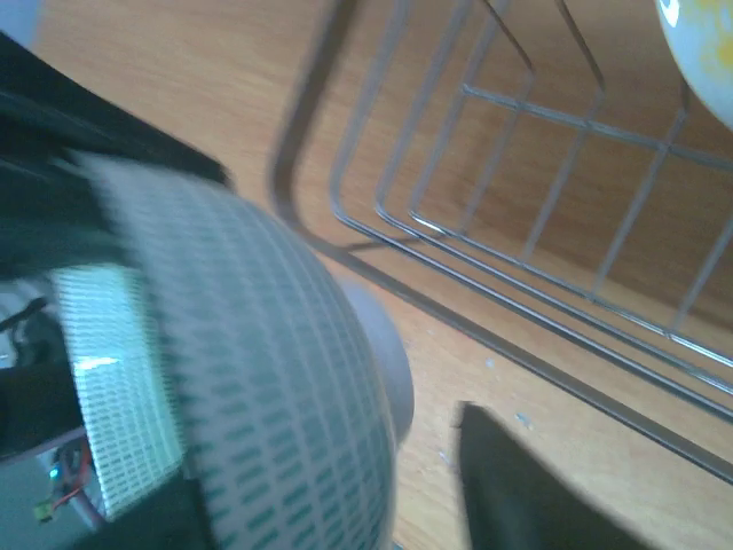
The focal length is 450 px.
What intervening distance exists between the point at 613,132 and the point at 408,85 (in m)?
0.11

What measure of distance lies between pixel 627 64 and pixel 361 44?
0.469ft

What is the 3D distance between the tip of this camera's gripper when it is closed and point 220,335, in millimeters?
53

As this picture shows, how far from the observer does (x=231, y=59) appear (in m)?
0.32

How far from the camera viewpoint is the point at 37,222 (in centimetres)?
7.1

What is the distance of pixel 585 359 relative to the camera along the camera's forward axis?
0.665ft

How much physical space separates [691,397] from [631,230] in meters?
0.07

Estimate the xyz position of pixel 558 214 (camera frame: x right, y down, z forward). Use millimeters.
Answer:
(92, -27, 211)

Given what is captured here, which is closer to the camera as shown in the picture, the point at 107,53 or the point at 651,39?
the point at 651,39

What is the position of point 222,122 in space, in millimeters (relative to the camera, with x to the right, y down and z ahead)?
(-100, -106, 319)

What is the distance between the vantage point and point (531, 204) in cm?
21.7

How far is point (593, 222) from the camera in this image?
0.666ft

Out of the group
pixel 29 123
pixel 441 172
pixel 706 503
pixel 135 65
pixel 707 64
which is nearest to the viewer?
pixel 29 123

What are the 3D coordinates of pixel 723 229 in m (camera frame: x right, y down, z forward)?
(0.146, -0.017, 0.180)

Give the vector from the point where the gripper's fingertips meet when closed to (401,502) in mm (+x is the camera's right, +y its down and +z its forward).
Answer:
(20, 91, 148)

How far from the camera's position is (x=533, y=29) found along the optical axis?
0.717ft

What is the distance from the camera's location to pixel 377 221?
10.11 inches

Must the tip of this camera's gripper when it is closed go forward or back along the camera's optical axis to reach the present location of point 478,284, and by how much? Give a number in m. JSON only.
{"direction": "forward", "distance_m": 0.132}

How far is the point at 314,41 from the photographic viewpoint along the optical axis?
0.926 ft

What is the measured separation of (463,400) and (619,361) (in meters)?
0.07

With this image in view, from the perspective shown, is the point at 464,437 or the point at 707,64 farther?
the point at 707,64

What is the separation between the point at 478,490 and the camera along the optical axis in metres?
0.08

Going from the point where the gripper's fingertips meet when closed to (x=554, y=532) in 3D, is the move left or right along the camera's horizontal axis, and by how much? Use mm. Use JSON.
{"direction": "right", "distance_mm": 21}

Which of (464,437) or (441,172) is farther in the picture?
(441,172)

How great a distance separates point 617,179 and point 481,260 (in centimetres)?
7.0

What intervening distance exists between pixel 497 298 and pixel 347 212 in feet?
0.33

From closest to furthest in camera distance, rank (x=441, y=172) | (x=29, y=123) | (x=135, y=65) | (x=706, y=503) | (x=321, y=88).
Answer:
(x=29, y=123) < (x=706, y=503) < (x=441, y=172) < (x=321, y=88) < (x=135, y=65)
